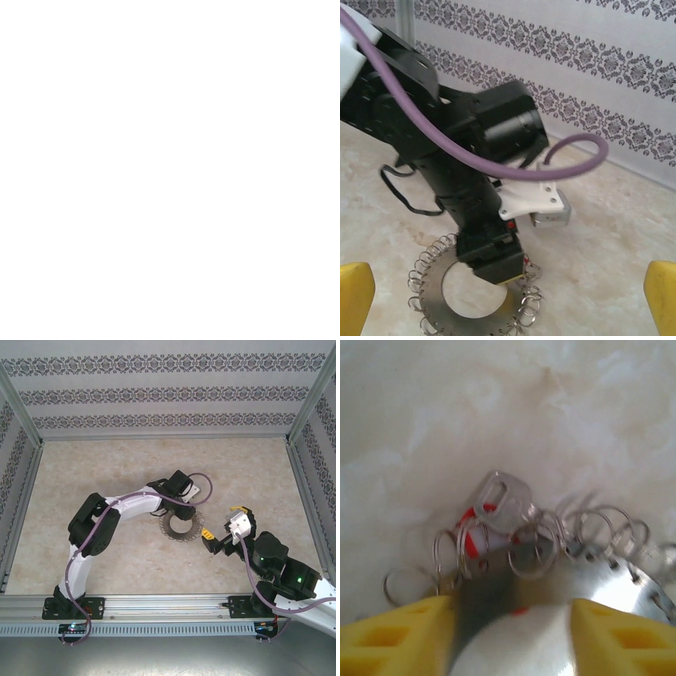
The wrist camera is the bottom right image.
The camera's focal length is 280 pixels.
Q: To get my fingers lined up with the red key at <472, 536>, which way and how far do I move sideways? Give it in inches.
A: 0.6 in to the left
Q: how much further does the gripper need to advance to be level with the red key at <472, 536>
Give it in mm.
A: 31 mm
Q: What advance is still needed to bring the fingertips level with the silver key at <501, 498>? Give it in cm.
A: 4.0 cm
